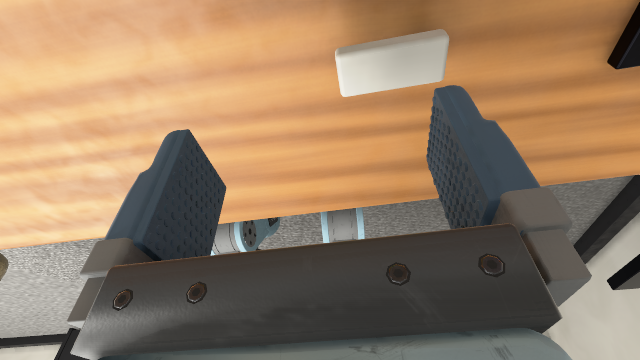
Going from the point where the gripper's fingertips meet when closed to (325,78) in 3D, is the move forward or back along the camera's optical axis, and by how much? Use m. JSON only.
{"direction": "forward", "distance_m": 0.098}

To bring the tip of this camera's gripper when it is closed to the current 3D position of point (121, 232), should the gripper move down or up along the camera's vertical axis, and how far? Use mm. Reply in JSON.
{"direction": "down", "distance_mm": 31}

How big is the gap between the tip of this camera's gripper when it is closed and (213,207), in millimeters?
52

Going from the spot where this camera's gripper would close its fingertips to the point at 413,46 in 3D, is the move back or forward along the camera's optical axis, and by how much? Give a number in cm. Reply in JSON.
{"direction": "forward", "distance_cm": 3.4}

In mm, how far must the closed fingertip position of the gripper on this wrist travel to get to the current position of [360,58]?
70

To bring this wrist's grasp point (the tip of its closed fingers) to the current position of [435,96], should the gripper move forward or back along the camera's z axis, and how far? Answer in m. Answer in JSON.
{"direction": "back", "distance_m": 0.020}

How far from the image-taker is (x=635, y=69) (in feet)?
0.74

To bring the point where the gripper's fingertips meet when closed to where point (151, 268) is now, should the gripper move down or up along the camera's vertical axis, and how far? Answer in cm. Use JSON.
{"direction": "down", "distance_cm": 3.6}

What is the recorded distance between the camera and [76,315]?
76mm

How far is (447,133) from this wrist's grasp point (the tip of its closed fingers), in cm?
5.3

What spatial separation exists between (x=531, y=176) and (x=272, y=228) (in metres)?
1.07

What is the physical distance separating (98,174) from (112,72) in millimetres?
129

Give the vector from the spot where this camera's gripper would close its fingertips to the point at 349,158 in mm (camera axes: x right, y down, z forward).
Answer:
(30, -6, 161)

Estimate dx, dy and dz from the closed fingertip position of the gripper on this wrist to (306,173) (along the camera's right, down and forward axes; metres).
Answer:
(-0.011, 0.008, 0.176)

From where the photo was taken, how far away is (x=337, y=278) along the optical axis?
0.06 metres

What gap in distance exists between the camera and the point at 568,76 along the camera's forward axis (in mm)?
230

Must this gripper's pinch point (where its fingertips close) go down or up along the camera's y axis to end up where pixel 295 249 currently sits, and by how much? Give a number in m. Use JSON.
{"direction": "down", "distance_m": 0.031}

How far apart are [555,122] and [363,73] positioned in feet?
0.65

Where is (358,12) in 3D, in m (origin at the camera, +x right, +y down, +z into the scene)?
(0.025, -0.107, 0.194)

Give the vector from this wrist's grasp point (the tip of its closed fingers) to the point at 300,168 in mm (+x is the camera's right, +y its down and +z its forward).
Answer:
(-17, 4, 171)
